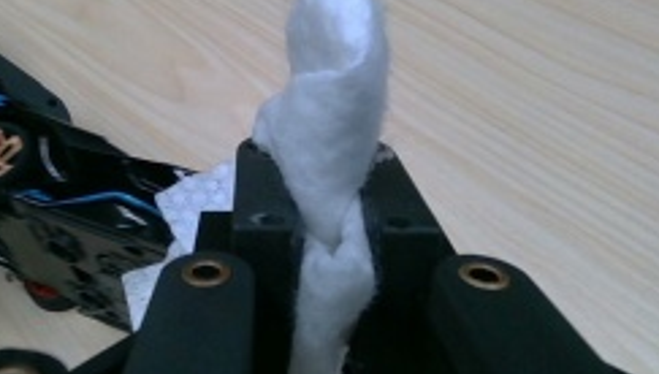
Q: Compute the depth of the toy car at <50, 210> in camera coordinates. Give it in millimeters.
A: ~134 mm.
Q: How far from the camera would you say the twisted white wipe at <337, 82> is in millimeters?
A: ~84 mm.
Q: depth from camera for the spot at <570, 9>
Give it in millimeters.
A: ~292 mm.
